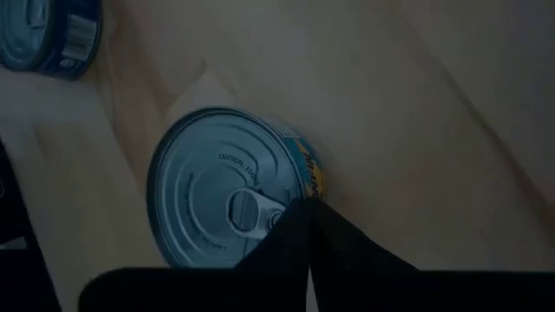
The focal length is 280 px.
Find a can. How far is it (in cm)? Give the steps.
Position in the image: (226, 152)
Edges: (153, 234), (290, 127)
Apparent size = √((290 − 153)² + (234 − 127)²) = 174 px
Actual size ≈ 8.4 cm
Depth = focal length × actual size / apparent size = 280 × 8.4 / 174 = 13.5 cm
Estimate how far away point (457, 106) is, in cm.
11.3
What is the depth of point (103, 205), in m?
0.213
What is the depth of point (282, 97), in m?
0.145
